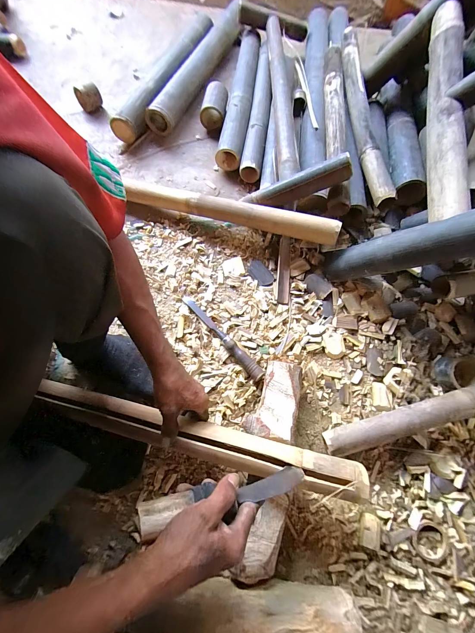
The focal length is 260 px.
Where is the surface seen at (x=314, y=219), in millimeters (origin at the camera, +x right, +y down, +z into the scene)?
(170, -218, 563)

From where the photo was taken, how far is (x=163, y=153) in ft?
2.544

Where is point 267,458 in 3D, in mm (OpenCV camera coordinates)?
(47, 223, 423)

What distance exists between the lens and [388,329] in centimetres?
56.5

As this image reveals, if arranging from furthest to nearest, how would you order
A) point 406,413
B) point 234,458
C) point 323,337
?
point 323,337 > point 406,413 > point 234,458

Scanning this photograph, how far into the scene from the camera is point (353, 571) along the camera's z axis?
0.452 m

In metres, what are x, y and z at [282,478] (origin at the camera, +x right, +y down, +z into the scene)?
(0.065, 0.232, 0.386)

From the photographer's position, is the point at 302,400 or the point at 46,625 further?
the point at 302,400

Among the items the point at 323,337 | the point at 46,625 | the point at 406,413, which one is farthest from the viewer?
the point at 323,337

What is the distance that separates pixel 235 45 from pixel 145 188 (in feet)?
2.557

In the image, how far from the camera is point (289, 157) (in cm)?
60.5

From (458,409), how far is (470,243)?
0.924 feet

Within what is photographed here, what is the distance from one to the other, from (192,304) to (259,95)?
0.718 m

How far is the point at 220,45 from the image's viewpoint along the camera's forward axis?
2.774ft

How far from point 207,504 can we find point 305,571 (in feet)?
0.962

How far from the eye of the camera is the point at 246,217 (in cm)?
58.8

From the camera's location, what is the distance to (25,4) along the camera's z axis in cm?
93.3

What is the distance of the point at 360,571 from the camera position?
0.451m

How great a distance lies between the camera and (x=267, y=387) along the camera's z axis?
0.496m

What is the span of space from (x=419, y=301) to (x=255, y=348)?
396 millimetres

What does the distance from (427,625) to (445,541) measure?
0.389ft

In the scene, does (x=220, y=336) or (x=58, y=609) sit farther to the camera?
(x=220, y=336)
